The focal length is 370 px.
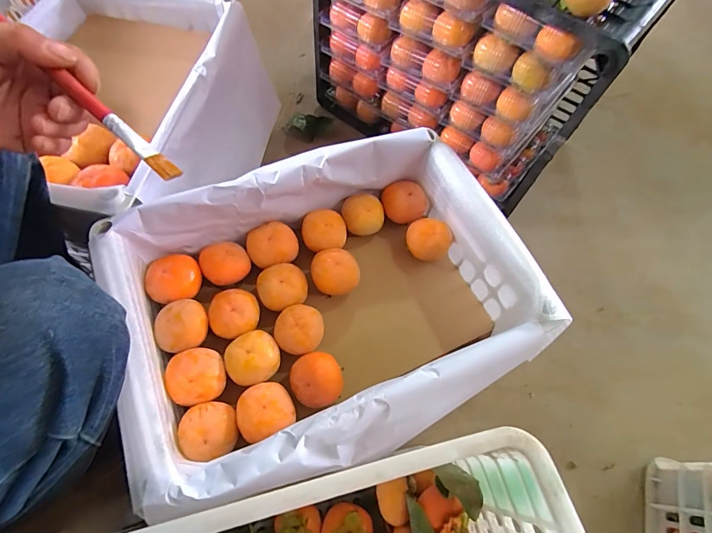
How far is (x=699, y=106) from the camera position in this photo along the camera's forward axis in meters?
0.918

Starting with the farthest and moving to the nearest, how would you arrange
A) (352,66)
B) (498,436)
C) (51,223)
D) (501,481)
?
(352,66) → (51,223) → (501,481) → (498,436)

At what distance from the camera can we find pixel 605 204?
75.8 cm

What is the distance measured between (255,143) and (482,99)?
0.388m

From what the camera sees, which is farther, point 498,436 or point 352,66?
point 352,66

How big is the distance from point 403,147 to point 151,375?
0.375 metres

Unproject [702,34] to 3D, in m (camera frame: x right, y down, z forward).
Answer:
(0.957, -0.640, 1.039)

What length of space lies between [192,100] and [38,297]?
350mm

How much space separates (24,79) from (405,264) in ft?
1.359

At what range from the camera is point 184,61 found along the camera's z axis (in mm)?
572

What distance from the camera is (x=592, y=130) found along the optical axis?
82.1 cm

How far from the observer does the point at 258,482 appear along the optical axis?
290mm

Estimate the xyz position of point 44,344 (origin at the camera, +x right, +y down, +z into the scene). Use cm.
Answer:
(-19.4, 4.9, 23.0)

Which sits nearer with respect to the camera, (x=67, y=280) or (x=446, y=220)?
(x=67, y=280)

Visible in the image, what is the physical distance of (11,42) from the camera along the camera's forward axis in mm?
225

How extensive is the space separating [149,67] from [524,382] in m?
0.760

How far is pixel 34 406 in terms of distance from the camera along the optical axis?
0.232 m

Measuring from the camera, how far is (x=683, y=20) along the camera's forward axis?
103.9 cm

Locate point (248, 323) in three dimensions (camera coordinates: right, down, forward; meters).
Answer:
(-0.125, 0.067, 0.432)

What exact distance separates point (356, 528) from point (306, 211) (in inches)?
15.50

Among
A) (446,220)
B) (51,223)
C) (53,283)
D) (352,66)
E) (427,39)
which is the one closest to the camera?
(53,283)

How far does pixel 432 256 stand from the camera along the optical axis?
1.619 ft

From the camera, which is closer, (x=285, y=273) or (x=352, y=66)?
(x=285, y=273)
